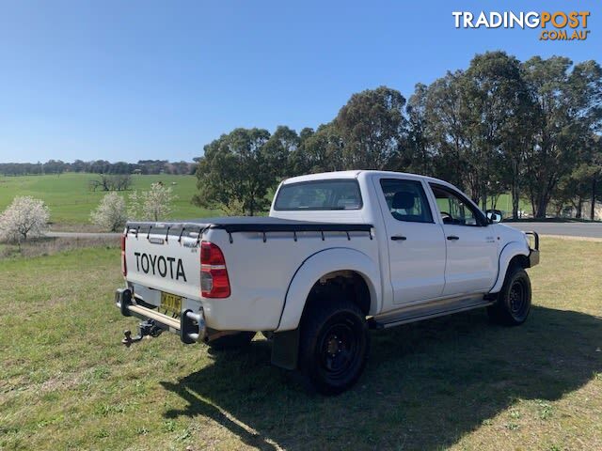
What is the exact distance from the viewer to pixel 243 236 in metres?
3.41

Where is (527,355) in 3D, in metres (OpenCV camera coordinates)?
(2.48, 1.43, 5.02)

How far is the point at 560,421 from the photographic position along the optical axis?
3498 mm

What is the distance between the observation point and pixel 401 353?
5121 mm

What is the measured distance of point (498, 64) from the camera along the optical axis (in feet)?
122

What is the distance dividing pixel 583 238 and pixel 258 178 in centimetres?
3721

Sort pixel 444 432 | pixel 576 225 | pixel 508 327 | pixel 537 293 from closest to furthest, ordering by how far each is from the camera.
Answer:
pixel 444 432 → pixel 508 327 → pixel 537 293 → pixel 576 225

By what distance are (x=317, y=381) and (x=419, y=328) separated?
2.75 metres

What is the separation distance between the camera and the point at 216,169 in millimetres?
50812

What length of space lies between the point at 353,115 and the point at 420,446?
40793 millimetres

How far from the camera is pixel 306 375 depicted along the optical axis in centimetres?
384

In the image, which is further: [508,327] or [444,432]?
[508,327]

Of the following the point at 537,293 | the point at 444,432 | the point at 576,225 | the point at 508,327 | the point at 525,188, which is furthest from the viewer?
the point at 525,188

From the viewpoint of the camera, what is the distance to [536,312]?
695 centimetres

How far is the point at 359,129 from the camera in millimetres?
41312

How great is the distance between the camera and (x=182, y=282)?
3.69 metres

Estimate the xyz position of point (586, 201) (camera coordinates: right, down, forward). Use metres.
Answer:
(35.46, -2.98, 56.72)

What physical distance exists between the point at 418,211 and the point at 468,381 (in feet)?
5.93

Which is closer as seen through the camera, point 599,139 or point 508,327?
point 508,327

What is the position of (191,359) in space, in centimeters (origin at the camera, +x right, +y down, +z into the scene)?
(-118, 145, 493)

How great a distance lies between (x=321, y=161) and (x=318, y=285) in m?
44.0

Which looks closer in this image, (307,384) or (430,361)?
(307,384)

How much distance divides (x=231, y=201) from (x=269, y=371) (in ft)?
81.3
